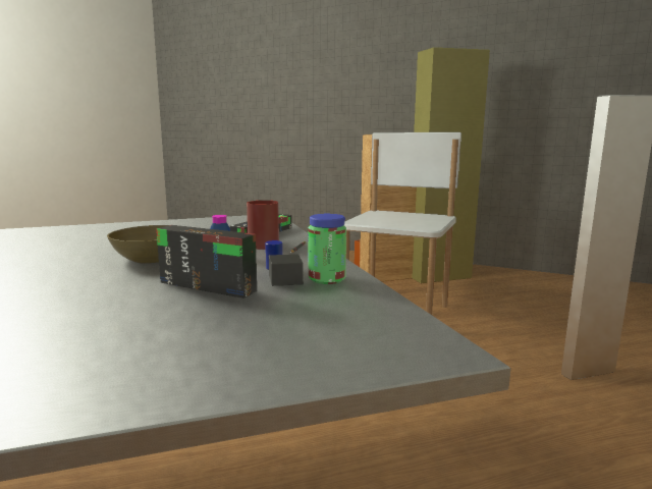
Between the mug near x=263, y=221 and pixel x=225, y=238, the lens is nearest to pixel x=225, y=238.
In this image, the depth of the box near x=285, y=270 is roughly 817 millimetres.
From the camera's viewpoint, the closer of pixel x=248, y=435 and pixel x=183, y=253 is pixel x=248, y=435.
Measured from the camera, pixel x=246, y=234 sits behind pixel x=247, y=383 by 259 millimetres.
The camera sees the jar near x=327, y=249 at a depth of 811 millimetres.
